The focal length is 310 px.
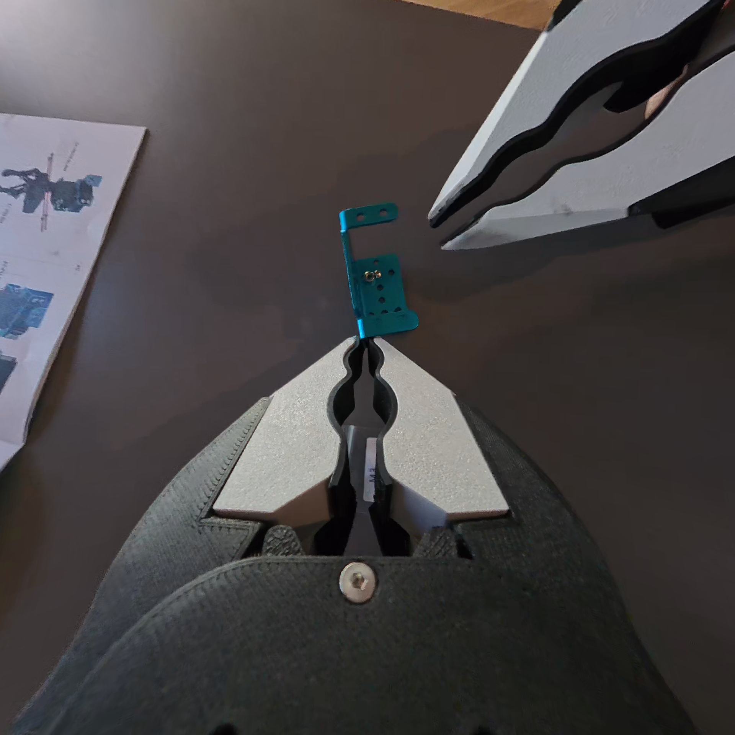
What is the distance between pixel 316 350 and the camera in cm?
16.5

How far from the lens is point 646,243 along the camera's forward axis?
15.9cm

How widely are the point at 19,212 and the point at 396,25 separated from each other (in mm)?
275

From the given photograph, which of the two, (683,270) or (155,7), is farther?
(155,7)

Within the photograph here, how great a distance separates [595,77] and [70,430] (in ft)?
0.908

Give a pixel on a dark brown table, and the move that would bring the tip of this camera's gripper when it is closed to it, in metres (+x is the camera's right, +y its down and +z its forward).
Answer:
[557, 397], offset (0.092, 0.029, -0.004)

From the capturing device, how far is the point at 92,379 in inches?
6.87

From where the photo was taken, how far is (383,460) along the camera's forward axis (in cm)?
7.6

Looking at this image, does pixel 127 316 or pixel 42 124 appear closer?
pixel 127 316

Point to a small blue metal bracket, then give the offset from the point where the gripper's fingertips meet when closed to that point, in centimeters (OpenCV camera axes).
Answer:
[376,278], offset (0.5, -3.1, 0.7)

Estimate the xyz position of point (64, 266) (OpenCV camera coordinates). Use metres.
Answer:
(-0.187, -0.063, 0.191)

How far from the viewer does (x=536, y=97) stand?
0.338 feet

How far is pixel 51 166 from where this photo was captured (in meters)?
0.207

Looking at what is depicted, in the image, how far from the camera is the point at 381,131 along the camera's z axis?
0.188 m

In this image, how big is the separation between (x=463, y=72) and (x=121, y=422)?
28.6cm

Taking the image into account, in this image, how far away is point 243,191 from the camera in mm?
189

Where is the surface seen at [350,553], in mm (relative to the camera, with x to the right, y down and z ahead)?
(-8, 87, 144)

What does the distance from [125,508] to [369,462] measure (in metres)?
0.128

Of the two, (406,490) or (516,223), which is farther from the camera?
(516,223)
